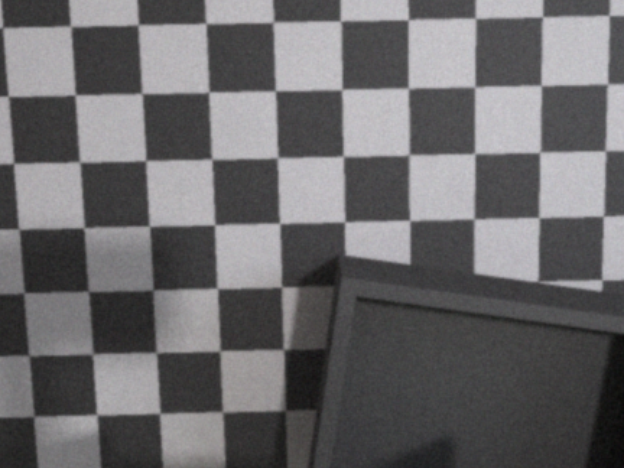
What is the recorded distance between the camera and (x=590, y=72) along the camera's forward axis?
20.7cm

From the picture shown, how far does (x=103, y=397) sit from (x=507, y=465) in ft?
0.424

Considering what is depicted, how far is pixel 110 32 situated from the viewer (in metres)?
0.209

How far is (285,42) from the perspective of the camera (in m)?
0.208

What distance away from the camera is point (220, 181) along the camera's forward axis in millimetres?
214

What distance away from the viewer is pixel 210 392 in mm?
222

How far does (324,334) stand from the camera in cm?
21.9

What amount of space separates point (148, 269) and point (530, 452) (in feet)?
0.435

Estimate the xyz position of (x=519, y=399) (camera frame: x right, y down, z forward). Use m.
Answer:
(0.065, 0.052, 0.217)

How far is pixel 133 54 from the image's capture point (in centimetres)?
21.0

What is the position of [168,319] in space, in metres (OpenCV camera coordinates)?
(-0.044, 0.027, 0.219)

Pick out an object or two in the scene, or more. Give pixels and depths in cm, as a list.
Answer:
- tray (503, 389): 21.7 cm

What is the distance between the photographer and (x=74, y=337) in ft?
0.724
